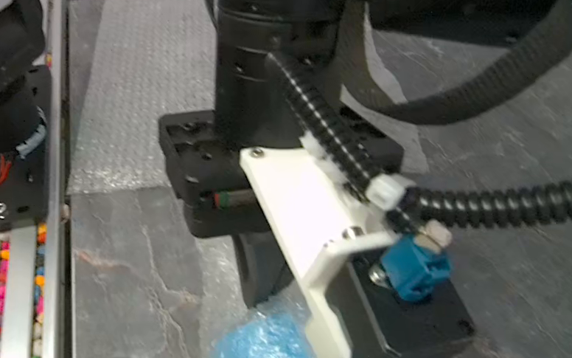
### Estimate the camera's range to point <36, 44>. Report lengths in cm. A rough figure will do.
35

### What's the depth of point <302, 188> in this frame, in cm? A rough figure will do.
19

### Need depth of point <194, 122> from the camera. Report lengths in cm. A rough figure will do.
22

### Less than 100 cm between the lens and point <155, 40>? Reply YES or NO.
YES

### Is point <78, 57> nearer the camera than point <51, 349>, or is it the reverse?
point <51, 349>

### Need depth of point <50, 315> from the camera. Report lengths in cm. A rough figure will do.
34

